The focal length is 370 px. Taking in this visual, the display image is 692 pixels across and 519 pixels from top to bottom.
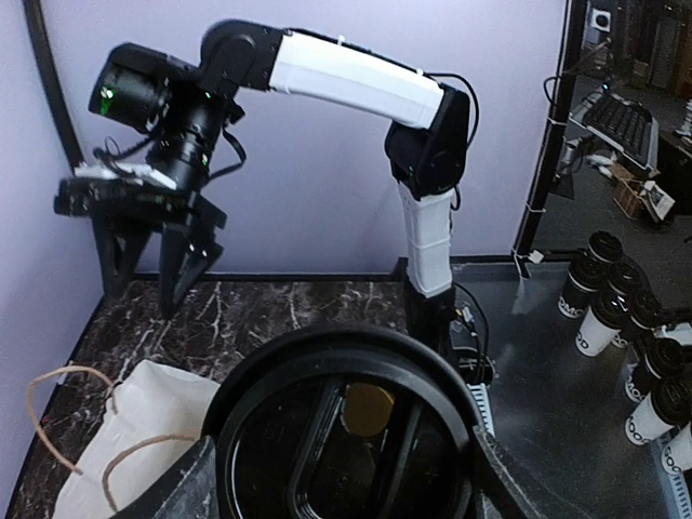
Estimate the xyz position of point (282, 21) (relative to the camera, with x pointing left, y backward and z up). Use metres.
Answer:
(0.090, -0.524, 0.399)

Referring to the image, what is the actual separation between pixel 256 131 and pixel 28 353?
642mm

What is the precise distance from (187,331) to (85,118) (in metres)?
0.523

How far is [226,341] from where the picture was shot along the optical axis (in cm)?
69.2

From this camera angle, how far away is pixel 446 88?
0.347 metres

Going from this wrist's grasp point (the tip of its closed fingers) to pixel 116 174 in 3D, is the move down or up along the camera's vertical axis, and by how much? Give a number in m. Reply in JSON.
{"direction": "up", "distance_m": 0.112}

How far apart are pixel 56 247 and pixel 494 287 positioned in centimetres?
96.5

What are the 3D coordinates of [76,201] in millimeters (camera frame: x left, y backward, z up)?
(163, -190, 37)

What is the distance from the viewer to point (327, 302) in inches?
29.87

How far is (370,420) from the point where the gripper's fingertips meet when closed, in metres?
0.013

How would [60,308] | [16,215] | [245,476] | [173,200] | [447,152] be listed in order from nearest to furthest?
[245,476], [173,200], [447,152], [16,215], [60,308]

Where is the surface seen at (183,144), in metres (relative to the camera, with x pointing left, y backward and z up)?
(0.128, -0.282, 0.097)

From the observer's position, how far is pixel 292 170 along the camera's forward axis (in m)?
0.722

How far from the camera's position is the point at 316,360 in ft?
0.317

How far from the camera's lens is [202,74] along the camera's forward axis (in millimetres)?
260

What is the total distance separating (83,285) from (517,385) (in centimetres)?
94.7

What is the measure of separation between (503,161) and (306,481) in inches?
28.37

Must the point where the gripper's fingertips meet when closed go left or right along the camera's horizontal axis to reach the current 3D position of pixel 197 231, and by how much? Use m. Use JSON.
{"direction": "left", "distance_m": 0.110}

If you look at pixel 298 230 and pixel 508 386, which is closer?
pixel 508 386

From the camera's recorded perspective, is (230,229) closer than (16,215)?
No

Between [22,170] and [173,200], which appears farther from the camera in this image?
[22,170]

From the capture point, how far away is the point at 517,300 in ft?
2.400

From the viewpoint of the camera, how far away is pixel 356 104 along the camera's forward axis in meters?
0.333

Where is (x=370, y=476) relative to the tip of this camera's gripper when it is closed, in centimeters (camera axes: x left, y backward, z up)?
(-0.7, -0.2, -0.8)

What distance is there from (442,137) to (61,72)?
78.1 cm

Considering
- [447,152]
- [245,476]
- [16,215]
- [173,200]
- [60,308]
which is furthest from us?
[60,308]

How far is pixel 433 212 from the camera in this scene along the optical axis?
1.470 feet
